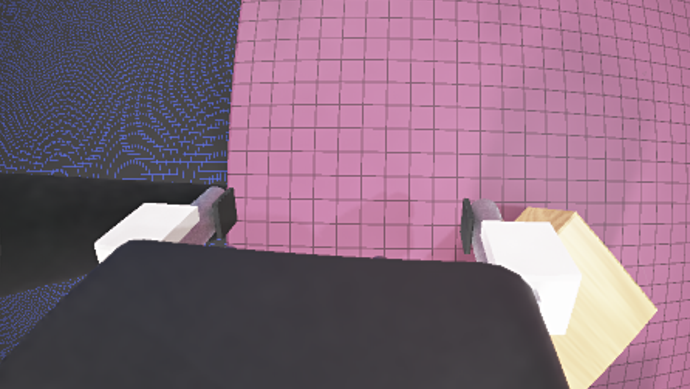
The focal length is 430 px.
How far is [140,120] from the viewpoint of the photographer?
3.031 feet

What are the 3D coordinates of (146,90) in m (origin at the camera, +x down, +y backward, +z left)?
(-0.240, -0.923, 0.476)

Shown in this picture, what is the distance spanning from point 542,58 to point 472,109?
0.048 m

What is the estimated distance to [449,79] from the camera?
0.201 m

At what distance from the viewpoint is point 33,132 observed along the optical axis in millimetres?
963

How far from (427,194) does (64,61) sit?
1158 millimetres

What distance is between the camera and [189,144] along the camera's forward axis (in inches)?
35.82

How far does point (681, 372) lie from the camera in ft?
0.610

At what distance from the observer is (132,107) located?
92.6 centimetres

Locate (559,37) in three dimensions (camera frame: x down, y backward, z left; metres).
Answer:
(-0.083, -0.195, -0.111)

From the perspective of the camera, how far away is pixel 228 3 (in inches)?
35.52

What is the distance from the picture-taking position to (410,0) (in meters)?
0.203

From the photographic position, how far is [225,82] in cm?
90.1

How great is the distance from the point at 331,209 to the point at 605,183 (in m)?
0.142

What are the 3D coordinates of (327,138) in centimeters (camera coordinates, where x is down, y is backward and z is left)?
(-2.7, -20.7, 0.9)
